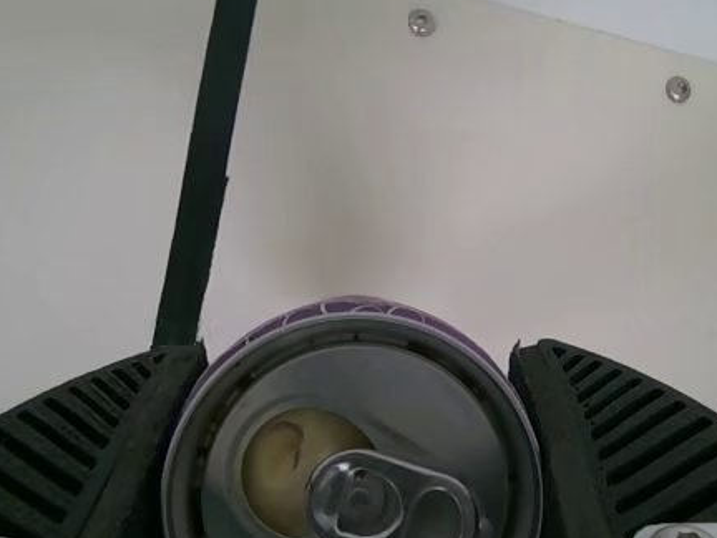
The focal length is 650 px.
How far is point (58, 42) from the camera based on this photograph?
0.31 m

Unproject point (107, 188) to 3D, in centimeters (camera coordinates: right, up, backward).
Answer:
(-11.4, 3.6, -30.9)

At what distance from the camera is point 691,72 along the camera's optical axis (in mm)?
341

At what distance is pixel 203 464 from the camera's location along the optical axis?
9.3 cm

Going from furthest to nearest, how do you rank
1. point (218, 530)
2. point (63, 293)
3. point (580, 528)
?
point (63, 293) → point (218, 530) → point (580, 528)

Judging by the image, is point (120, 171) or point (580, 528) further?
point (120, 171)

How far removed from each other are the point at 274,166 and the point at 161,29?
0.267ft

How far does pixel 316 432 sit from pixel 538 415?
0.03m

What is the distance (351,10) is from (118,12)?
0.352 feet

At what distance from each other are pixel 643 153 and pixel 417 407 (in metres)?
0.29

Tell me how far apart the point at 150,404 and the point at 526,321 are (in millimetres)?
250

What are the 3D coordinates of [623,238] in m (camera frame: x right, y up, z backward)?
(0.137, 0.016, -0.330)

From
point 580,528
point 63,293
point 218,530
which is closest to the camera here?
point 580,528

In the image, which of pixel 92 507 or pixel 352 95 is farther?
pixel 352 95

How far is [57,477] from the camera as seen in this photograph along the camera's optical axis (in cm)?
8.4

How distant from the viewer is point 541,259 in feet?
1.06

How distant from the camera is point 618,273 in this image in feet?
1.08

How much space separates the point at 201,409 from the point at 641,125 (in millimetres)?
311

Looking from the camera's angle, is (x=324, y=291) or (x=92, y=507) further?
(x=324, y=291)

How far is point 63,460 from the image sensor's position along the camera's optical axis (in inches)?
3.36

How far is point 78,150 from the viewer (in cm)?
30.9

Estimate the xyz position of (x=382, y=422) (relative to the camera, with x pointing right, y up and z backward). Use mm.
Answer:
(4, -22, -94)

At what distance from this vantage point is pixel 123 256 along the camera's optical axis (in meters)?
0.31
